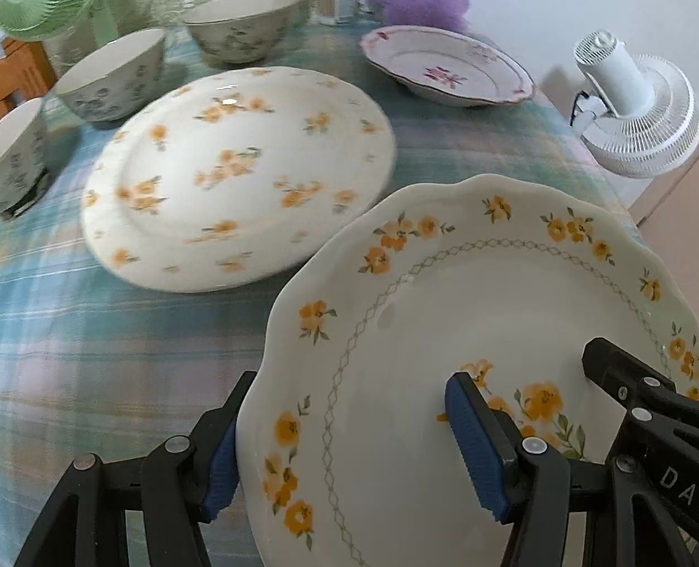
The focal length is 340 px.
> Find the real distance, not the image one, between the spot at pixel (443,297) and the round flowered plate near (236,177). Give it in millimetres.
153 mm.
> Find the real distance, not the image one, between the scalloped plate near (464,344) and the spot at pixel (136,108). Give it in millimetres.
338 mm.
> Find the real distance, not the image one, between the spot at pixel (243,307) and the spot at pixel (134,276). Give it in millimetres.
59 mm.
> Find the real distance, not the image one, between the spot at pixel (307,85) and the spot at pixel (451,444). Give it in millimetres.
246 mm.
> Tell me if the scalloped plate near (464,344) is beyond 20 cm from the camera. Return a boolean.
False
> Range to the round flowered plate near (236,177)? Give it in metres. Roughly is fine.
0.21 m.
